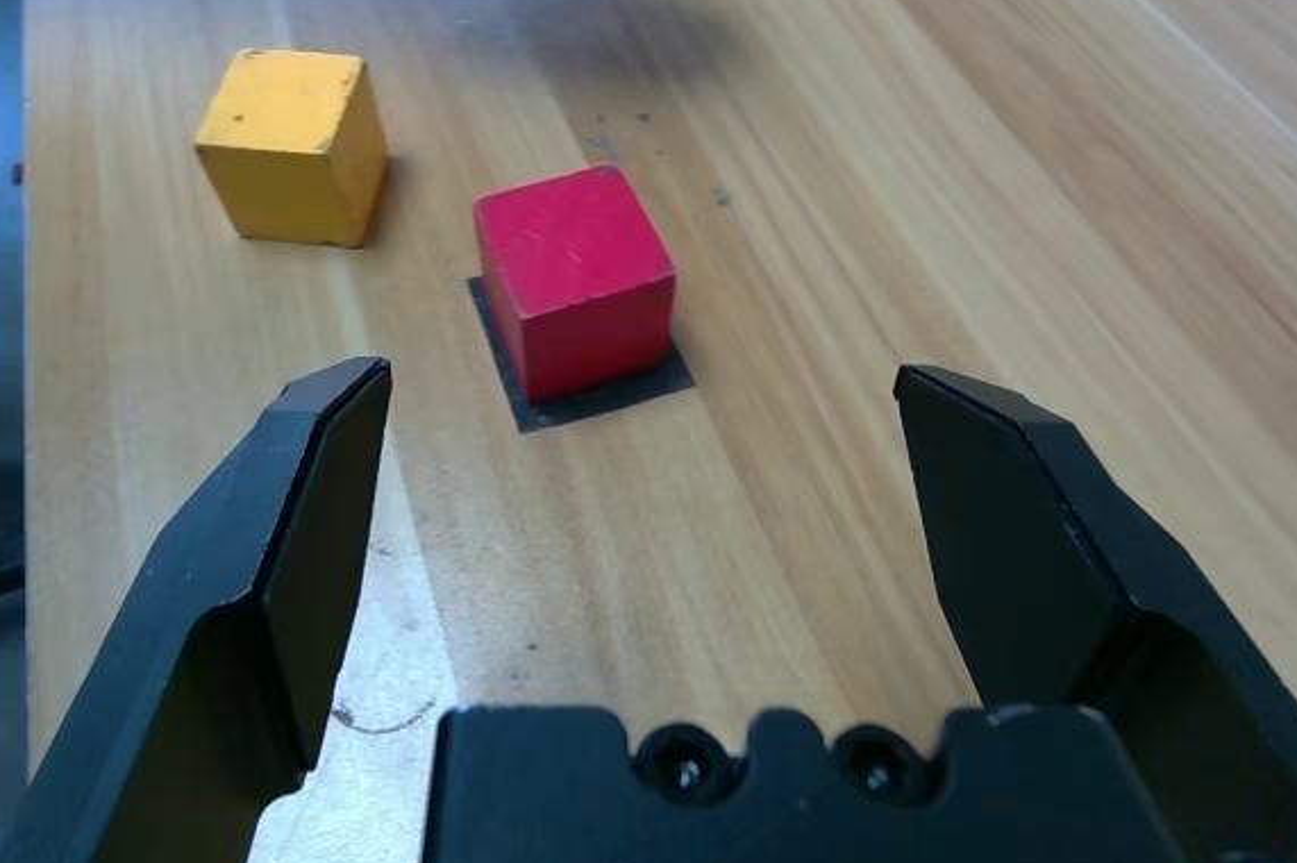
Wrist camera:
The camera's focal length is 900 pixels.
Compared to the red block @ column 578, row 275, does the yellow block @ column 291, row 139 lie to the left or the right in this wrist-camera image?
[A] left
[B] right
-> [A]
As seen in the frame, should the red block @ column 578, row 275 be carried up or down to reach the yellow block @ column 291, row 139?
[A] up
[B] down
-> [A]
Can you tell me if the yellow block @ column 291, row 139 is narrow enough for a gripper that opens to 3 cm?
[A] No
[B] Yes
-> [A]
